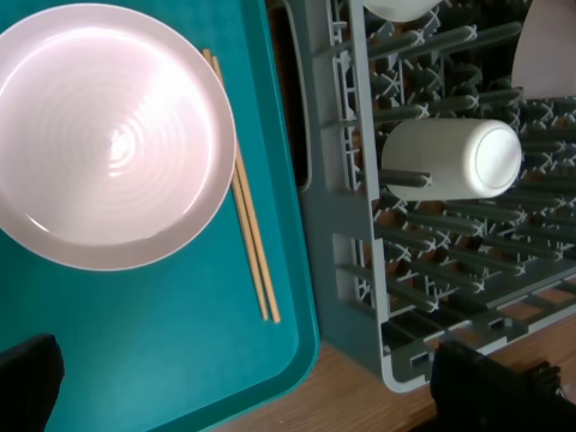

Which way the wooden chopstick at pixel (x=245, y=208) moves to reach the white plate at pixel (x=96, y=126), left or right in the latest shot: left.
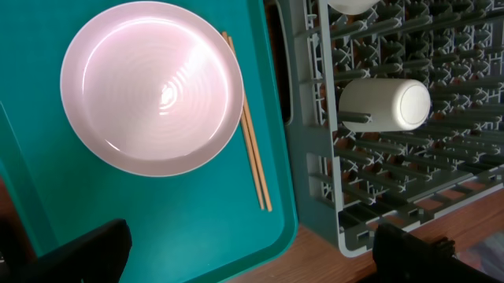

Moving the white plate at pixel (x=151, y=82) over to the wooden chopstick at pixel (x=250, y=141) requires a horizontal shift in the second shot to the right.
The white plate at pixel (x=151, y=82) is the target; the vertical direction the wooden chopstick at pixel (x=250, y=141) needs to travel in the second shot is up.
